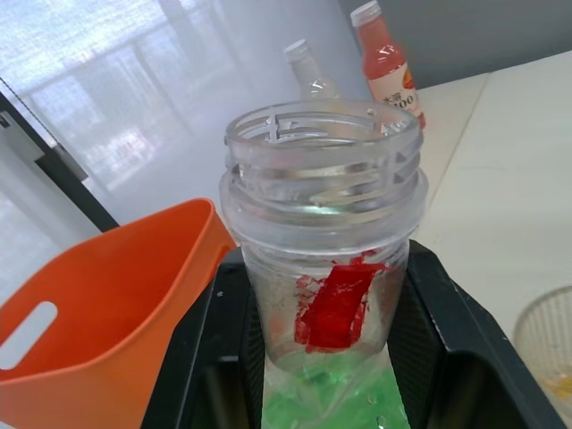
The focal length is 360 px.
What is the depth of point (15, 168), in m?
0.550
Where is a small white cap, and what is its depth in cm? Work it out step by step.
Position in the image: (297, 51)
Edges: (286, 56), (308, 45)
Size in pixels = √((308 - 286)² + (56 - 45)²) = 25 px
Physical size ≈ 3.5 cm
Distance = focal length × physical size / size in pixels = 360 × 3.5 / 25 = 50.4 cm
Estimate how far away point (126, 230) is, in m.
0.368
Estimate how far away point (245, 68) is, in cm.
86.7
